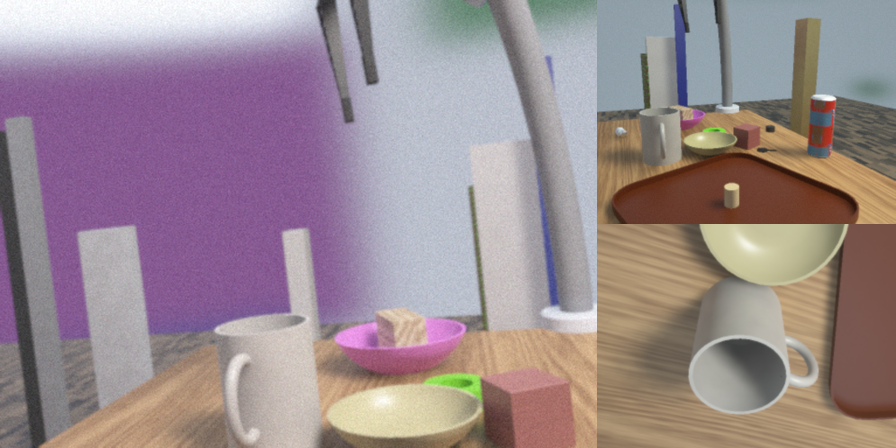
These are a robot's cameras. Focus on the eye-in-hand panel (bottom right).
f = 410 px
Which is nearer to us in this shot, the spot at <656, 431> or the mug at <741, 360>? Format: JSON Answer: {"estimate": "mug at <741, 360>"}
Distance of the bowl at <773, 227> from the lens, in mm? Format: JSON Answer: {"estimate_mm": 359}
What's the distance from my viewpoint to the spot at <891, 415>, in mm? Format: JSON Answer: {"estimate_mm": 473}
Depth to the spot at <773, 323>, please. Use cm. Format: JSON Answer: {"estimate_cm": 33.8}
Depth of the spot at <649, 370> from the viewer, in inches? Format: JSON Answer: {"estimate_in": 17.7}
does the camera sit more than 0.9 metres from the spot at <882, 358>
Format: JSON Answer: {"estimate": false}
